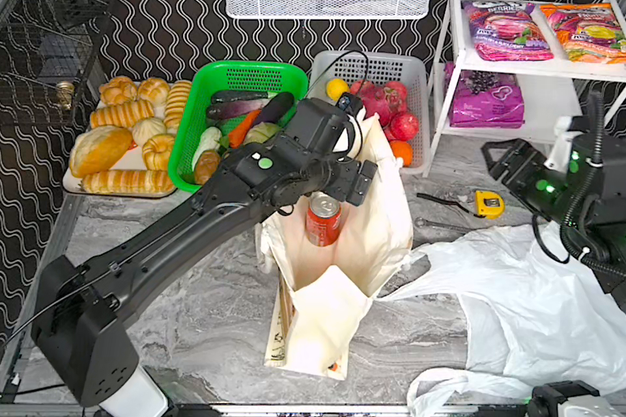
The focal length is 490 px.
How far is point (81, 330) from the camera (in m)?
0.415
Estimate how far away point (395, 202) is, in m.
0.750
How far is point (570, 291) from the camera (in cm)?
87.2
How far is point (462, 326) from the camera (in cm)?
87.0
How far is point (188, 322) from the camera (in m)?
0.873
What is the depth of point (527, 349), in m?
0.820
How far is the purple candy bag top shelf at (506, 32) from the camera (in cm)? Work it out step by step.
Edge pixels: (470, 32), (543, 32)
Real size ≈ 12.1 cm
Size in the image = 543 - 470 = 73 px
Distance from the camera = focal length × real size / size in the image = 490 × 12.1 / 73 = 81.2 cm
